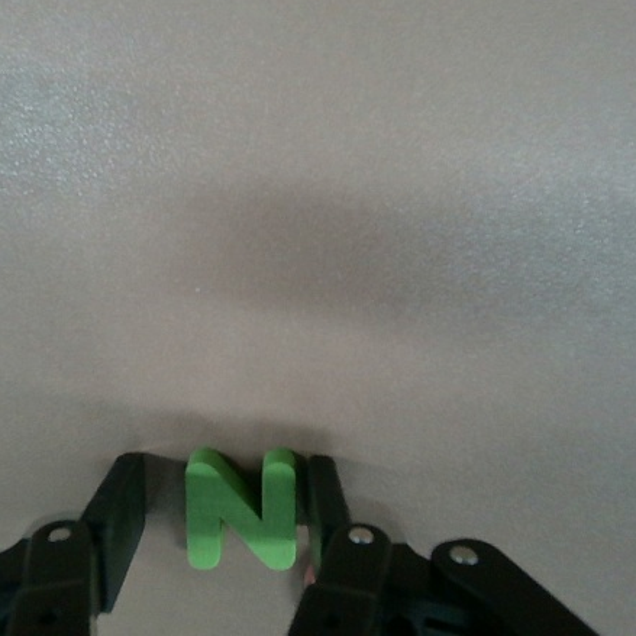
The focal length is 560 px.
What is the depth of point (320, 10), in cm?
13.4
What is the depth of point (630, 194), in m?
0.14
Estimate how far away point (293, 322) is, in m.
0.15
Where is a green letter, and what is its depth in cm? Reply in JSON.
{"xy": [219, 499], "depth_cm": 14.9}
